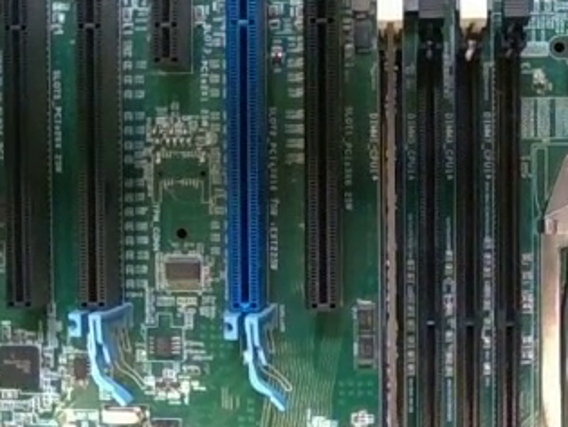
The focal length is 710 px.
(1) Give the depth of point column 136, row 361 relative to the camera.
Solution: 203 mm.
(2) Point column 215, row 155: more than 80 mm from the lens or not? Write 1 for yes and 0 for no.
Solution: 1
(3) What is the depth value of point column 94, row 269?
Solution: 197 mm.
